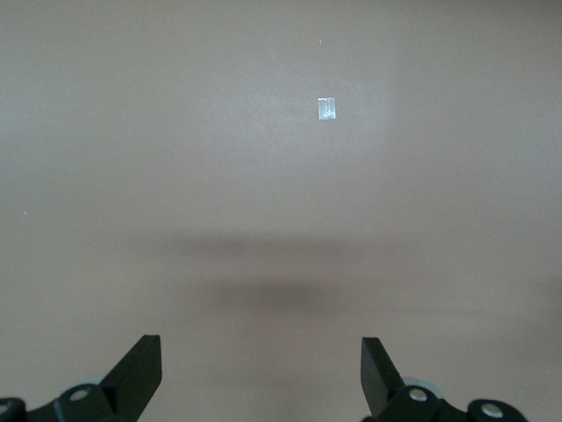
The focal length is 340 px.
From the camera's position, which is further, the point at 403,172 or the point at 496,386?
the point at 496,386

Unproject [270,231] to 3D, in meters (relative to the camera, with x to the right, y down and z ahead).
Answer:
(-0.021, 0.025, 0.516)

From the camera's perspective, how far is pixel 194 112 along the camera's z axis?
1.616 feet

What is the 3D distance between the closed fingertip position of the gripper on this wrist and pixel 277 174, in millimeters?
362

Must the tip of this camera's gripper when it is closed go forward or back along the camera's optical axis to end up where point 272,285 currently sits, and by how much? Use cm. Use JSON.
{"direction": "forward", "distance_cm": 36.3}

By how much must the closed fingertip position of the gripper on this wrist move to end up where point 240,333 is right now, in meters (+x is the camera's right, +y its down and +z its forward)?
(-0.059, 0.125, 0.373)

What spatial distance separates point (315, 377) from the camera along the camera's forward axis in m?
0.548

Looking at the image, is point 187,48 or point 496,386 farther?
point 496,386

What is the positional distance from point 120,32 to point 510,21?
552 millimetres

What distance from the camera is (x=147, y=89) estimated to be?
0.488 metres

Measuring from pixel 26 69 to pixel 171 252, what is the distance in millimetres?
332

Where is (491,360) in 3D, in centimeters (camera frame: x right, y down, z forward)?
(33.6, 23.6, 54.5)

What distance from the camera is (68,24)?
47.5cm

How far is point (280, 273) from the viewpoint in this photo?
1.722 feet

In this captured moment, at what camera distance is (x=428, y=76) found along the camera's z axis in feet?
1.600

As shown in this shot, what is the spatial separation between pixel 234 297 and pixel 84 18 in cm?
45.6

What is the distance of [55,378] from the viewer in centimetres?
54.5

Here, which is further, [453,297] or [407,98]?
[453,297]

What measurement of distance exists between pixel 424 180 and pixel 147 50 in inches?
17.48

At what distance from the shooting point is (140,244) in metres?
0.518

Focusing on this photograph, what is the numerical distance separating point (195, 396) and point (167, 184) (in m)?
0.346

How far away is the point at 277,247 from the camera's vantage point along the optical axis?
51.9 cm

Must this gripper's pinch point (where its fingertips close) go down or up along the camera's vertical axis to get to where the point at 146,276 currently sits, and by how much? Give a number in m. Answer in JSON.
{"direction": "down", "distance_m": 0.033}

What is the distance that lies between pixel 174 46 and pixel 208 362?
0.482 m

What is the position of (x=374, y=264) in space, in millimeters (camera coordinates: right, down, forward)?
(140, 76, 524)
